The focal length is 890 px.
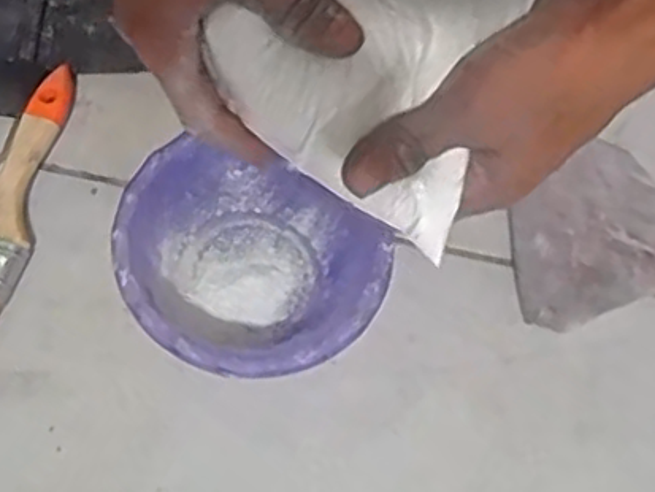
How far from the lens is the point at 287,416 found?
1.458ft

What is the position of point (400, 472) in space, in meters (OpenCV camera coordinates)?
(0.031, 0.104, 0.440)

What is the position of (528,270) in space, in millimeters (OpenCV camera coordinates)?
(100, 11, 485)

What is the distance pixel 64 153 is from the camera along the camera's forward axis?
1.615ft

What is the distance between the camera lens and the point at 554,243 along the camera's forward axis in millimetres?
487

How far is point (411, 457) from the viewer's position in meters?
0.443

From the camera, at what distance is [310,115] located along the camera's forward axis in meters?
0.347

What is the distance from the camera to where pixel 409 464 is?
442mm

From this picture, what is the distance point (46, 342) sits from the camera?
44.5cm

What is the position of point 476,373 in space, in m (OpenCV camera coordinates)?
(0.069, 0.061, 0.462)

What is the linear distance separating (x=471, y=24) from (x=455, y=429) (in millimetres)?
199

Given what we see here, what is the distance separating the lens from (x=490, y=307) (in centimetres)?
47.8

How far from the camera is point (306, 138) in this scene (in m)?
0.352

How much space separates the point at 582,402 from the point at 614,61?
207 mm

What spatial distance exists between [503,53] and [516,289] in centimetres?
18.6

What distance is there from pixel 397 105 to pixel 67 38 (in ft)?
0.792

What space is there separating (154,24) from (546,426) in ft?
0.886

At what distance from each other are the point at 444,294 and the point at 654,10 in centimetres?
20.5
